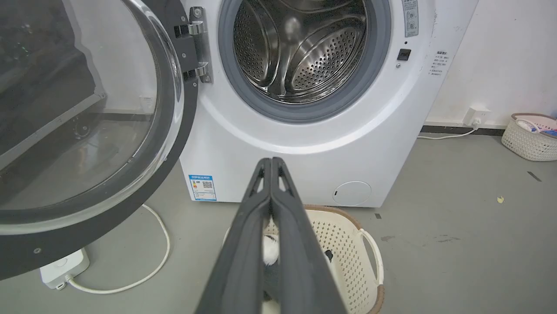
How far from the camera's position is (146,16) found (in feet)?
0.75

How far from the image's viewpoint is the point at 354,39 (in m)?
0.73

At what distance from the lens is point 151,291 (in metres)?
0.49

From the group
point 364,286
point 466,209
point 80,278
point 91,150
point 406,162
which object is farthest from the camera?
point 406,162

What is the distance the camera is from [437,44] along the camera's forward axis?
390 millimetres

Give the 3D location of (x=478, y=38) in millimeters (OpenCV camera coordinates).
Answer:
(861, -487, 855)

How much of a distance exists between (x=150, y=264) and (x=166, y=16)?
0.57 meters

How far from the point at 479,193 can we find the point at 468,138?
448 millimetres

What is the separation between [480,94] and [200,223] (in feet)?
4.52

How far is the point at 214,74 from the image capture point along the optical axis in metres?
0.46

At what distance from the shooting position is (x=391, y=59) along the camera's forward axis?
0.43 m

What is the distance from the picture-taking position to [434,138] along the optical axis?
108.3 centimetres

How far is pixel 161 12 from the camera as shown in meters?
0.31

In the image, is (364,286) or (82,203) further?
(364,286)

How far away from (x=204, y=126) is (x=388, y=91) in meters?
0.43

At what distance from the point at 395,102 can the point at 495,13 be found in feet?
2.74

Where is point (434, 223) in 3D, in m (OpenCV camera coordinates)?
(0.511, 0.227, 0.674)

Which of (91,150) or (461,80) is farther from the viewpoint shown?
(461,80)

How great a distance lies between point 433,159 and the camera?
3.096ft

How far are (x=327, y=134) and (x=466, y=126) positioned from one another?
1029 mm

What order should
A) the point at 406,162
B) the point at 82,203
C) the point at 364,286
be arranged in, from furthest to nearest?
the point at 406,162, the point at 364,286, the point at 82,203

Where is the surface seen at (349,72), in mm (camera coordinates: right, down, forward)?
(167, -185, 487)
